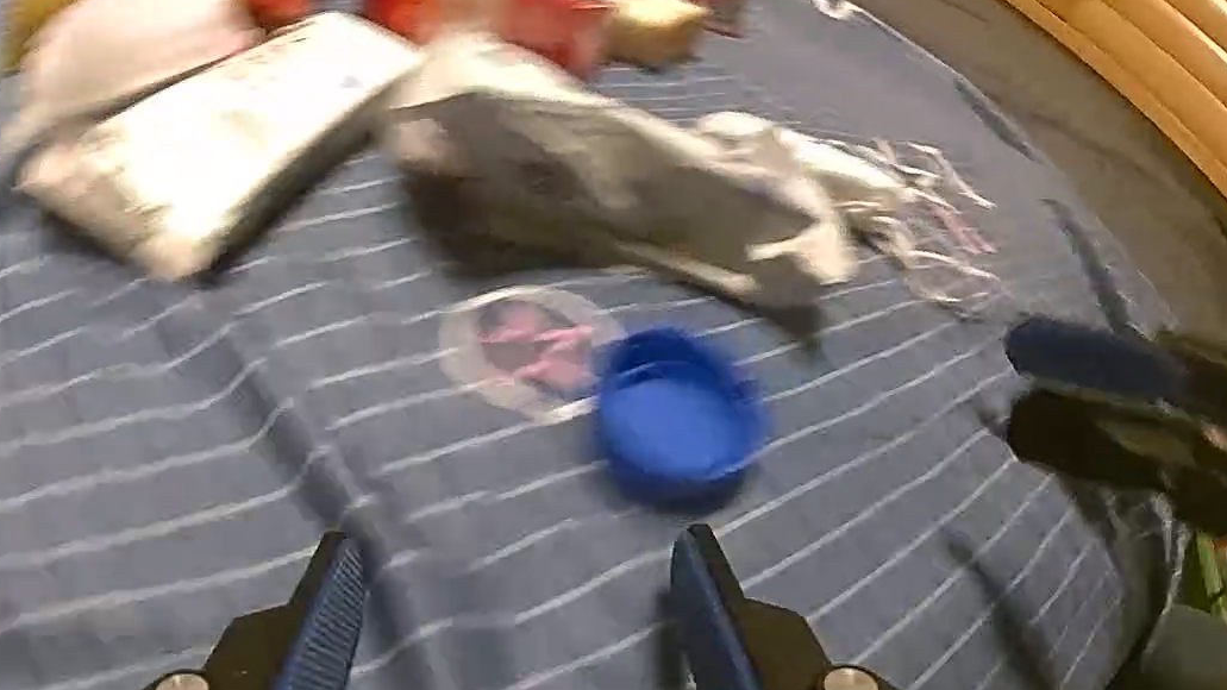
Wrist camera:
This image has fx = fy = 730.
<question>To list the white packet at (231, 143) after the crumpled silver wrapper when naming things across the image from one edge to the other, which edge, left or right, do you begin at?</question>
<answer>right</answer>
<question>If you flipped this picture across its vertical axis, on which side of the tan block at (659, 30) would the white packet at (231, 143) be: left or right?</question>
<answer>right</answer>
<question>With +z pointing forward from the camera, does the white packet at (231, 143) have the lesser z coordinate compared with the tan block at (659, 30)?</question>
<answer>yes</answer>
